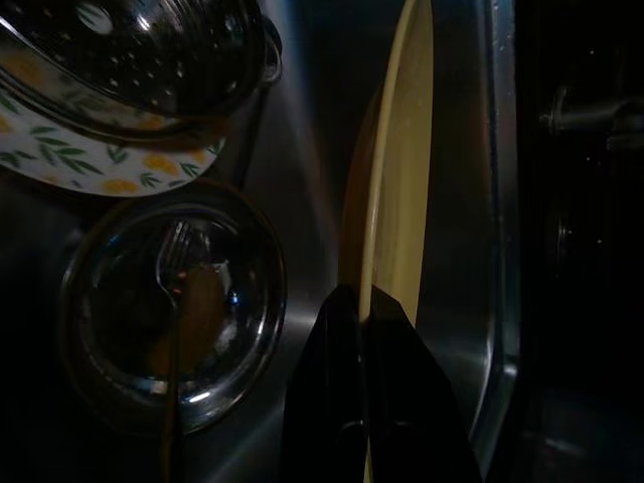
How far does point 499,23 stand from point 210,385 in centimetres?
35.5

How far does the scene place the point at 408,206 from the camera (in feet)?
0.739

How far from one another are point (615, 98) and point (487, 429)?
0.304m

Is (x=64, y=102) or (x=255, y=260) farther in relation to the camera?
(x=255, y=260)

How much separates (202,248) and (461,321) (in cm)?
25.7

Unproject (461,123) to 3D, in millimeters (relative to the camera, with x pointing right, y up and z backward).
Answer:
(115, 91, -333)

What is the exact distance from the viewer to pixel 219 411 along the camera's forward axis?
1.056 ft

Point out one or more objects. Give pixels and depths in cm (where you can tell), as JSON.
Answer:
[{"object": "flowered plate", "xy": [90, 167], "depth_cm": 22.0}, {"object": "yellow plate", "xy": [396, 201], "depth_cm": 20.9}, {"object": "fork", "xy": [171, 403]}, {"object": "steel colander", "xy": [151, 55], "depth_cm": 25.9}]

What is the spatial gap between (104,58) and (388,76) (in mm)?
208

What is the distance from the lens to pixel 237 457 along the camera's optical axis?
1.262ft

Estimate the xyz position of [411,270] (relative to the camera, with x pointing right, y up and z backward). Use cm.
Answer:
(5.2, -2.1, -23.7)

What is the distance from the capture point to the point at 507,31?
303mm

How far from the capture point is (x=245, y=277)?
0.342 meters

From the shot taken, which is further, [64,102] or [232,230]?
[232,230]

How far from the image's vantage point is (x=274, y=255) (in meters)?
0.343

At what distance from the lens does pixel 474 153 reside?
0.339 meters

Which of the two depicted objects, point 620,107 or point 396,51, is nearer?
point 396,51

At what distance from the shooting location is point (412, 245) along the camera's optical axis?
0.773 feet
